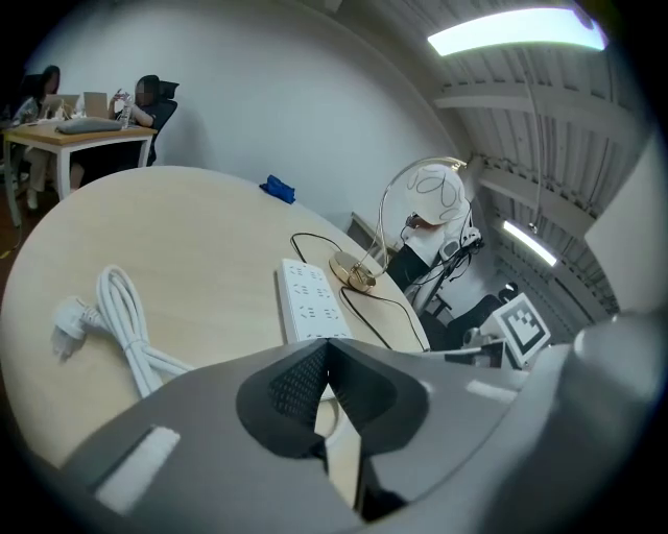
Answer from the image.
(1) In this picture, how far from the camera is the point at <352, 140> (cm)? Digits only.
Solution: 139
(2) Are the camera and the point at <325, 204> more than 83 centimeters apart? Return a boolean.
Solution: True
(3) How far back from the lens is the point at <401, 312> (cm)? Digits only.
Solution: 44
